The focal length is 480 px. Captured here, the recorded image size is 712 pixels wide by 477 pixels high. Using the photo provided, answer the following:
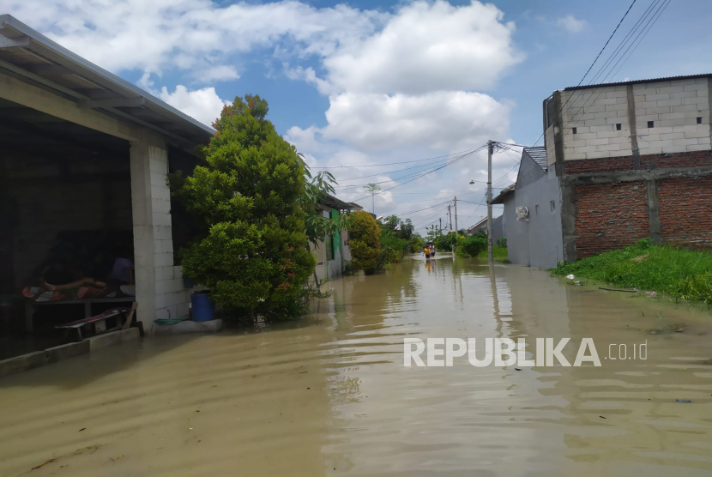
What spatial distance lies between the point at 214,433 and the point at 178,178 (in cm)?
584

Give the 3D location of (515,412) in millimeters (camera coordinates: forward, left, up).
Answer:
(4016, -1350, -1466)

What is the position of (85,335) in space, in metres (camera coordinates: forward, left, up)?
(8.35, 4.75, -1.69)

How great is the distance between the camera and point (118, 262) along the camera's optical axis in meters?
9.30

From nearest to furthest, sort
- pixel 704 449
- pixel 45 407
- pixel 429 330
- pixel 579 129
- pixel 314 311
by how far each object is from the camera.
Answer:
1. pixel 704 449
2. pixel 45 407
3. pixel 429 330
4. pixel 314 311
5. pixel 579 129

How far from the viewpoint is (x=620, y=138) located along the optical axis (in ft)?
51.8

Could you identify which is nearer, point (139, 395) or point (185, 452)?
point (185, 452)

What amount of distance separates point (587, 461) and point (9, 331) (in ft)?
33.1

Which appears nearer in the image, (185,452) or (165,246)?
(185,452)

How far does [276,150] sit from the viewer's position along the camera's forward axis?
8375 mm

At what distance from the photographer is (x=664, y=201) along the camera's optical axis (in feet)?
50.5

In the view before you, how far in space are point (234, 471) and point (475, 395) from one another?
2.32m

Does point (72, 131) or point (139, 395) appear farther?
point (72, 131)

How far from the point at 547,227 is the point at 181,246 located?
546 inches

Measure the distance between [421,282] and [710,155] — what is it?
1015cm

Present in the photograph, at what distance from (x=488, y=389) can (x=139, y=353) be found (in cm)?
494

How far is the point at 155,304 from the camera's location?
834 cm

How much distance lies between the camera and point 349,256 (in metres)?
25.0

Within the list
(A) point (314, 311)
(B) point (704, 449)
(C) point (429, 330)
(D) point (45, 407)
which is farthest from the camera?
(A) point (314, 311)

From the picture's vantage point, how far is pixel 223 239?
7852 millimetres

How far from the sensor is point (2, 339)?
27.7 ft

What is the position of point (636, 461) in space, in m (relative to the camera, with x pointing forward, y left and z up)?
(3.09, -1.82, -1.44)

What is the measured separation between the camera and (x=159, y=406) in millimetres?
4617
